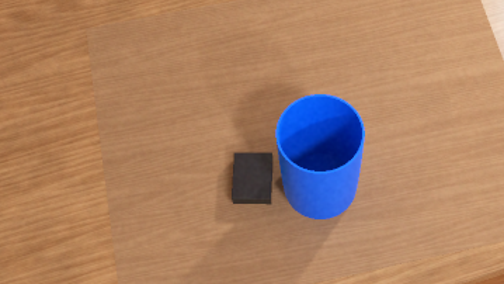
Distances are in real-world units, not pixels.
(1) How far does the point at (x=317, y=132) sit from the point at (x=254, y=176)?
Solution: 10.0 centimetres
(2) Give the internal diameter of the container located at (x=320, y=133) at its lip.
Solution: 9.4 centimetres
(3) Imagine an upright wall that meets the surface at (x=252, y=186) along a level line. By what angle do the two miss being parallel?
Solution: 90 deg
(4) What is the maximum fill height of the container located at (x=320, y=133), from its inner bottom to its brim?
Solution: 14.8 centimetres
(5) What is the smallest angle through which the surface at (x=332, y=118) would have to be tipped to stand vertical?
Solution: 0 deg
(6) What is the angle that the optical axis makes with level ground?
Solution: 63 deg
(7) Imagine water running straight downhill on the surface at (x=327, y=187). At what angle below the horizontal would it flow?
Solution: 90 deg
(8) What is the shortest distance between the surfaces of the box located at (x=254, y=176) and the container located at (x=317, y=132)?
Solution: 1.5 centimetres
